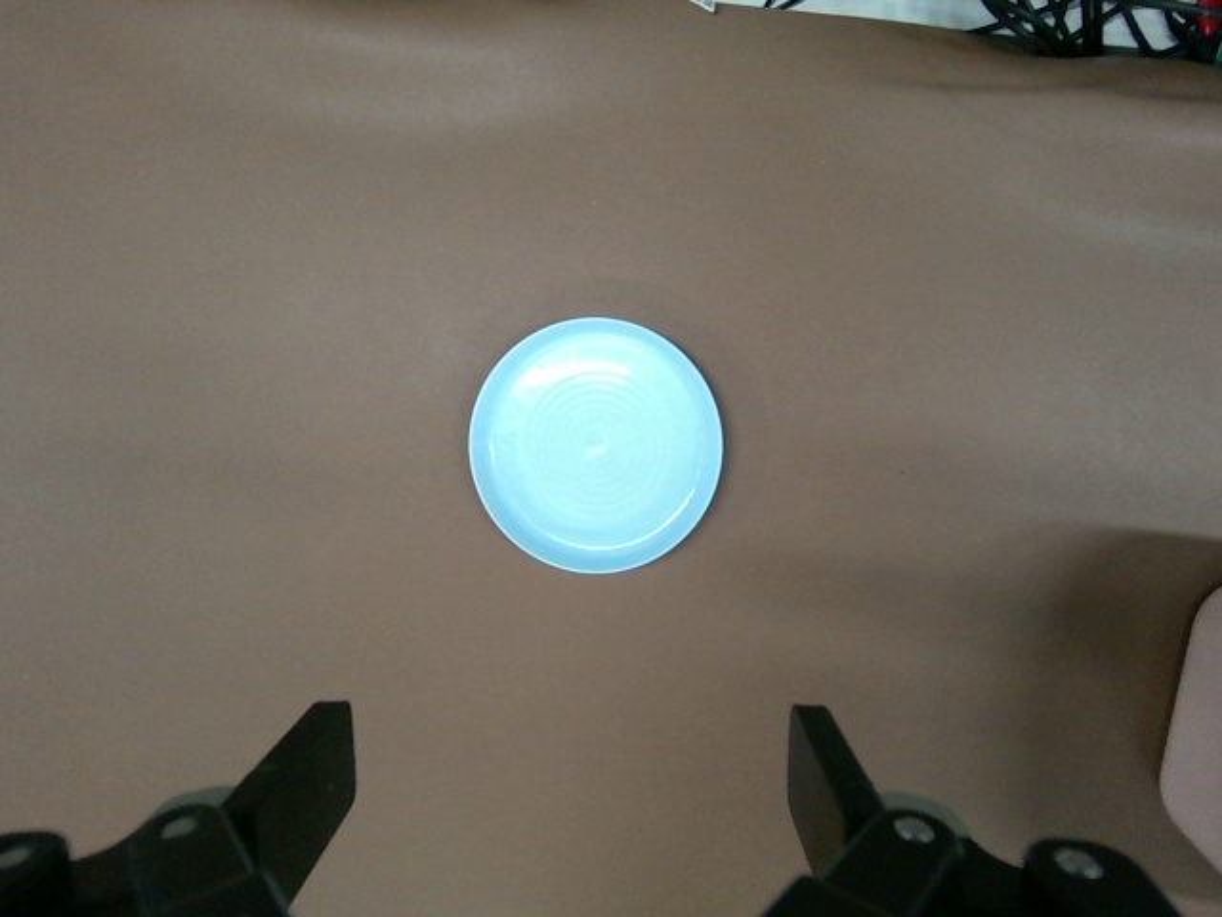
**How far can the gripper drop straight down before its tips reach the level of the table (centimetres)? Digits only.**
39

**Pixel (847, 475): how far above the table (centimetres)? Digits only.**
0

